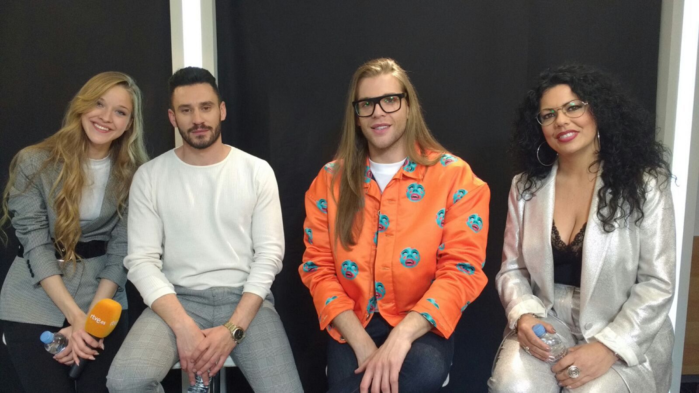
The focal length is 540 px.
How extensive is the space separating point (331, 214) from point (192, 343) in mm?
708

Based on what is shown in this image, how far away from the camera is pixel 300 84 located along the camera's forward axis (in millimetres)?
2621

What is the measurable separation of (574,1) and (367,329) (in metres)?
1.80

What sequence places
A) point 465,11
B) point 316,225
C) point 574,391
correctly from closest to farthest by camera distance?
point 574,391, point 316,225, point 465,11

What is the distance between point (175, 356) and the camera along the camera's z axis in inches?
79.7

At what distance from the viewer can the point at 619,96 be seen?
78.0 inches

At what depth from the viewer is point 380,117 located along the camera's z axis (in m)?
2.05

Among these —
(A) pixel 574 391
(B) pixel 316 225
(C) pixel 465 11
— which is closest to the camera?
(A) pixel 574 391

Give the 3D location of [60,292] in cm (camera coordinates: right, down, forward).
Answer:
(-115, 38, 214)

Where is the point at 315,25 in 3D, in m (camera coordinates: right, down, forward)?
(-0.17, -0.82, 2.59)

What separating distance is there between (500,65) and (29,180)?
215cm

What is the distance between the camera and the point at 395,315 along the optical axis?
2051mm

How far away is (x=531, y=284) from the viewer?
6.92 ft

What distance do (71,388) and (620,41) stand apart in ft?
9.26

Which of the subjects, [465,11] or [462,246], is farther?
[465,11]

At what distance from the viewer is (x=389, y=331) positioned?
2027 millimetres

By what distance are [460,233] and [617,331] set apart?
0.61 meters

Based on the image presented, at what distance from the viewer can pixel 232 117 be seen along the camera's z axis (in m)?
2.68

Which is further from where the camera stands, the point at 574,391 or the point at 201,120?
the point at 201,120

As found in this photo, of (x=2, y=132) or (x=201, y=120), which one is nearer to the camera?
(x=201, y=120)

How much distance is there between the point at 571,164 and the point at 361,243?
0.85 metres

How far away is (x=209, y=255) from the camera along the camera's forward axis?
2182mm

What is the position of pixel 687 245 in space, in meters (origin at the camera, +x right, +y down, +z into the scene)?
(1.57, 0.23, 2.49)
